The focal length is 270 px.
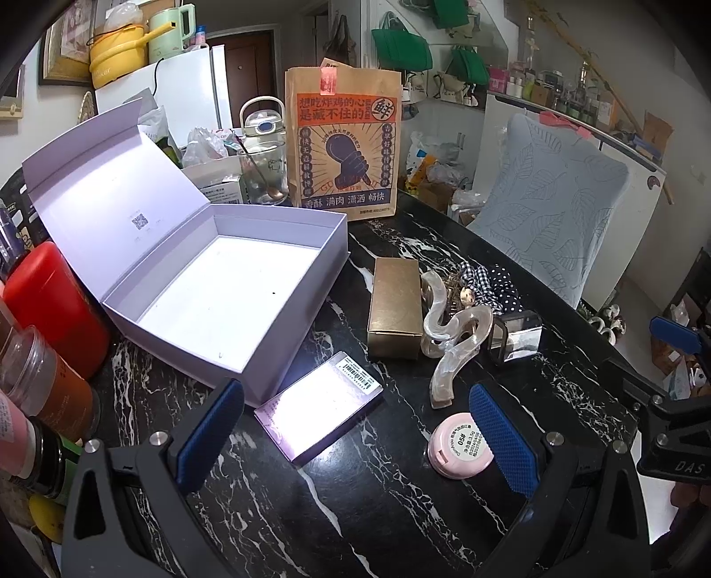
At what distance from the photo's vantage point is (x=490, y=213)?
0.77 meters

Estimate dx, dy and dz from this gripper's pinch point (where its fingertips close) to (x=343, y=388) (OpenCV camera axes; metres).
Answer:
(-0.008, 0.032, 0.069)

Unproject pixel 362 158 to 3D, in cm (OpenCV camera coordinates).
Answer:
(1.2, -19.6, 34.0)

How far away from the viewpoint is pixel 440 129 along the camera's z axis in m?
1.89

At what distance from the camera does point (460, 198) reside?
5.013ft

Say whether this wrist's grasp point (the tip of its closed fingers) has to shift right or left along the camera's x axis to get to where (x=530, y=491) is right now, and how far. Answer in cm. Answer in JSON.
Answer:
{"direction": "right", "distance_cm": 5.1}

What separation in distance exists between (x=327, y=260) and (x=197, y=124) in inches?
35.89

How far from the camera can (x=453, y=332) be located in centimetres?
21.1

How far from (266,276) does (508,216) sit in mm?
755

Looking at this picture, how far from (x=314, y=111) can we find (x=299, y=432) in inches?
13.46

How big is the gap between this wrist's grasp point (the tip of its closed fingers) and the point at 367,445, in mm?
89

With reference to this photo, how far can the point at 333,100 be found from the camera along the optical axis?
27.3cm

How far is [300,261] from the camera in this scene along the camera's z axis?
0.33 m

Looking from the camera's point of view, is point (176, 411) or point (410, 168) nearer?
point (176, 411)

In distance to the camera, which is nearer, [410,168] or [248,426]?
[248,426]

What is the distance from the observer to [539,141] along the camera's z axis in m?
0.59

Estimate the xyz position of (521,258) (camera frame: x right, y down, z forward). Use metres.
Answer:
(0.508, -0.131, 0.715)

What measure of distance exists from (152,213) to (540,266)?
36.01 inches

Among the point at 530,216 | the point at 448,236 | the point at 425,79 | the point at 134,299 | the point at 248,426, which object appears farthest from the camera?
the point at 425,79

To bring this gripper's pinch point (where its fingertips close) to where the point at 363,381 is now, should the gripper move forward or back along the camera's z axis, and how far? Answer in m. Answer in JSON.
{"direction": "forward", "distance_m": 0.073}

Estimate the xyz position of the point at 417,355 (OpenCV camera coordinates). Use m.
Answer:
(0.054, 0.047, 0.226)

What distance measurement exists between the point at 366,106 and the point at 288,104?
0.10 meters

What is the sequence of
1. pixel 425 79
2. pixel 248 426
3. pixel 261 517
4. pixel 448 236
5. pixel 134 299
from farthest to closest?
pixel 425 79 → pixel 448 236 → pixel 134 299 → pixel 248 426 → pixel 261 517

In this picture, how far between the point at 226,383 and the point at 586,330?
376 millimetres

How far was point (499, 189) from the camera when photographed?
0.73m

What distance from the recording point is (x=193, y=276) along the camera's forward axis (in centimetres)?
31.5

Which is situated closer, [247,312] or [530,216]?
[247,312]
